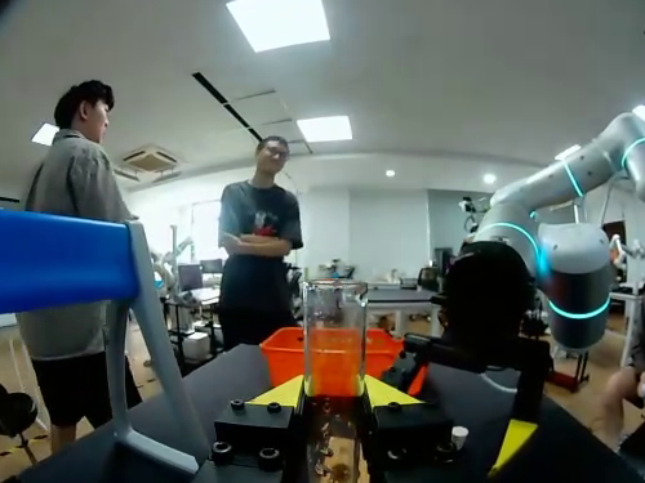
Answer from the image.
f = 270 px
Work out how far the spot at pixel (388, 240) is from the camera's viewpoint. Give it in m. 5.21 meters
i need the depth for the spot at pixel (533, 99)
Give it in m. 1.88 meters
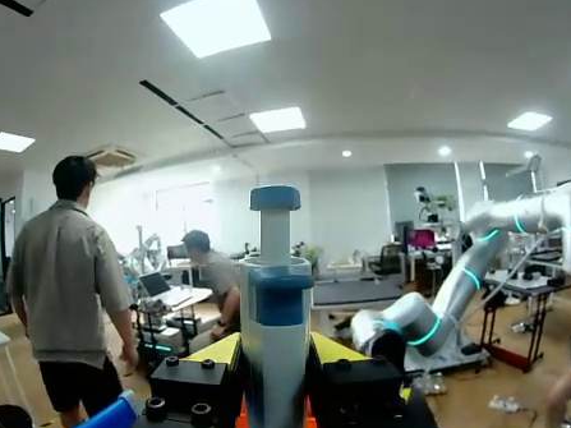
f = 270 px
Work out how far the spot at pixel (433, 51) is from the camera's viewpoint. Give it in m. 1.75 meters
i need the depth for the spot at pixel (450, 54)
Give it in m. 1.73 meters
